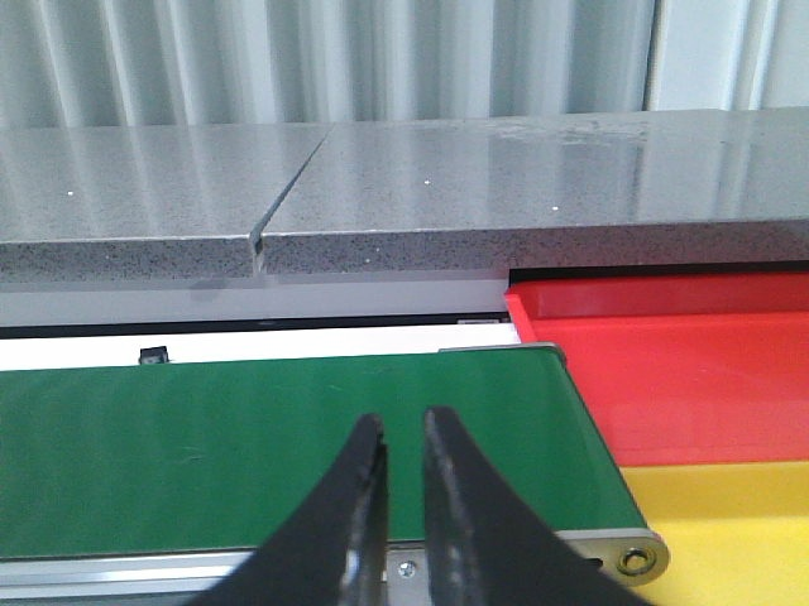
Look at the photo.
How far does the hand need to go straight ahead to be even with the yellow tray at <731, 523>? Approximately 0.166m
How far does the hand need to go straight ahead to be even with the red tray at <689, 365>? Approximately 0.324m
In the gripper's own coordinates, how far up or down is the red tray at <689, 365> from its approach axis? Down by 0.151m
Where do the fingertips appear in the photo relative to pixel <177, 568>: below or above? Above
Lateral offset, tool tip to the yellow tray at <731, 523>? Right by 0.173m
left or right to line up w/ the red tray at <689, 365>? Right
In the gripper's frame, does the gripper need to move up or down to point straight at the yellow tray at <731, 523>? Down
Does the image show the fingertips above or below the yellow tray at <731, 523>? Above
